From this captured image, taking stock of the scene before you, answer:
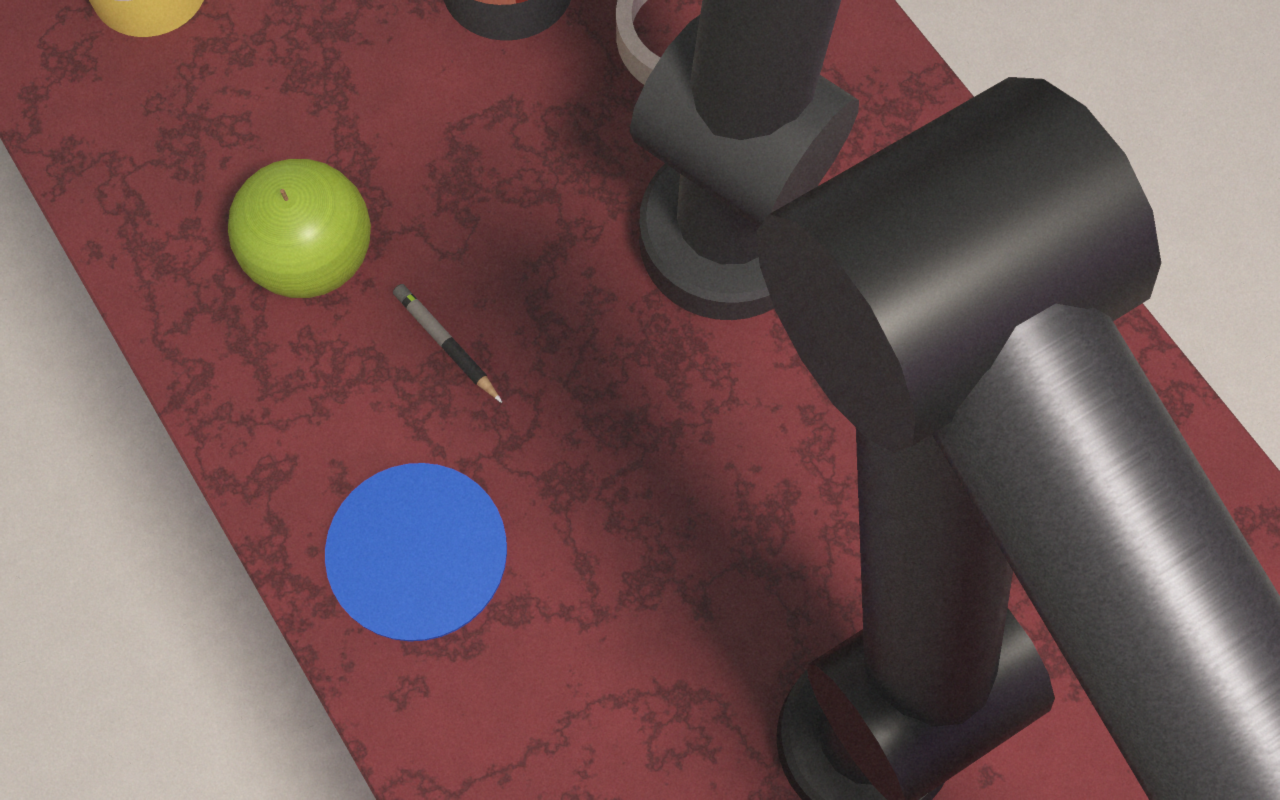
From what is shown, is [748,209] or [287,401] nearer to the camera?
[748,209]

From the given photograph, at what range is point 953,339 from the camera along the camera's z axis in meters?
0.36

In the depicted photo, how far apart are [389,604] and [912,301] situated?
0.54 m

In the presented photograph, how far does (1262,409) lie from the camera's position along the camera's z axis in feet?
5.14

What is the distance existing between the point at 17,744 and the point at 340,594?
0.77 meters

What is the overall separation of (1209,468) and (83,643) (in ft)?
3.57

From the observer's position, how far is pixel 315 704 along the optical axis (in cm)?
145.5

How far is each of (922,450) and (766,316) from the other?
48.3 cm

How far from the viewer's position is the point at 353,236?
2.812ft

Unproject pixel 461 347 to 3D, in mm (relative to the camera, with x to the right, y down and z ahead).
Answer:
(-107, -31, 886)

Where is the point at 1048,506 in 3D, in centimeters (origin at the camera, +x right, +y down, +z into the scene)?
(10.1, 2.6, 36.6)

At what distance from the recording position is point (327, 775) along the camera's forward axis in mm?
1432

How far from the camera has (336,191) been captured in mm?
852

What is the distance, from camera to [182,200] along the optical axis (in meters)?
0.92

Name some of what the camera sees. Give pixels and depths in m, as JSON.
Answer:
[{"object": "pen", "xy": [444, 339], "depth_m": 0.885}]

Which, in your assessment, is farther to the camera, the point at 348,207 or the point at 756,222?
the point at 348,207

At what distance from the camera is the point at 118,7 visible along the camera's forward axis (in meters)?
0.93

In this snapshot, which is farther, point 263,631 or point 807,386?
point 263,631
